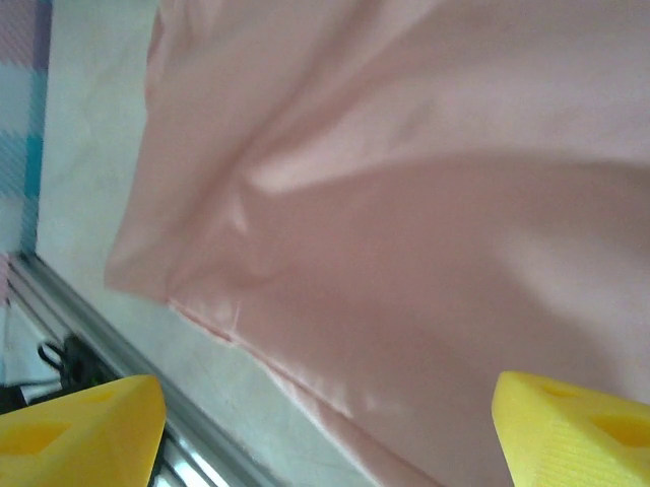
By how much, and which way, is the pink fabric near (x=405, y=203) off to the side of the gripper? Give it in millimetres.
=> right by 43
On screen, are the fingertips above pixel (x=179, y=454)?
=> yes
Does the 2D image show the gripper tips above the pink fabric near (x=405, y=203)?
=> no
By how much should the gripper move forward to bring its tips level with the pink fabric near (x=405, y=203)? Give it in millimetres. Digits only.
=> 132
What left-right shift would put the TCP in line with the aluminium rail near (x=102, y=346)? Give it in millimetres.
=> left by 239
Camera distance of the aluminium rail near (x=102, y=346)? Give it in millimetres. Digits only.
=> 428
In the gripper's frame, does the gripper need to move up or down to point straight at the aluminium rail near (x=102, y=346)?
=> down
